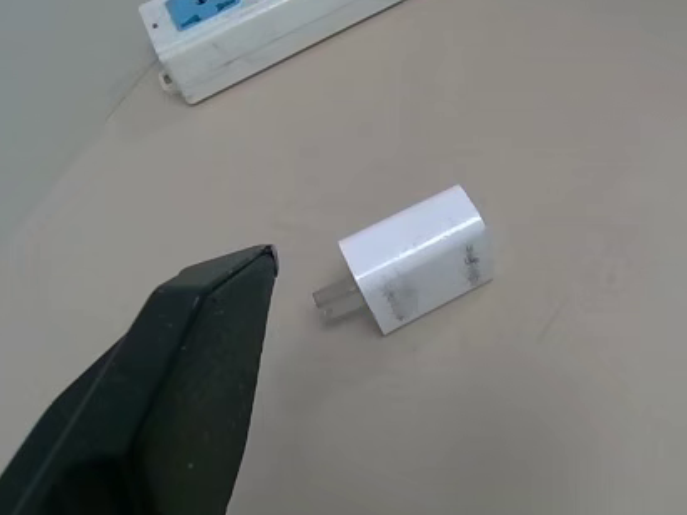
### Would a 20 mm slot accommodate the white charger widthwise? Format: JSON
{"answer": false}

